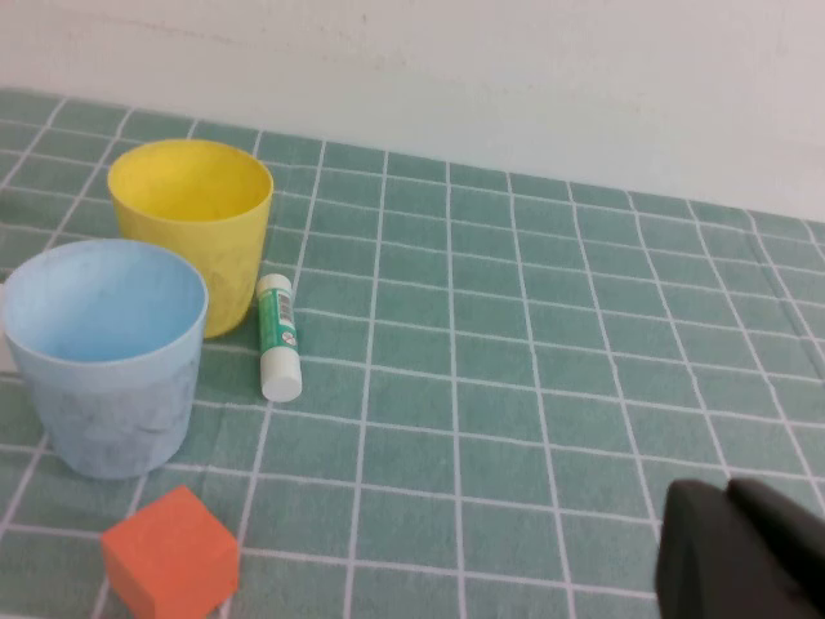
to get centred horizontally in the frame, the light blue cup at column 105, row 316 needs to go right.
The yellow cup at column 194, row 199 is the target; the vertical direction the glue stick at column 281, row 383 needs to travel in the image is up.
The move from the light blue cup at column 105, row 316 to the glue stick at column 281, row 383 in camera left/right, up/down and forward/back is 75 mm to the right, 34 mm down and 38 mm forward.
To be in the horizontal centre of the wrist-camera image, the yellow cup at column 194, row 199 would need to be nudged to the right.
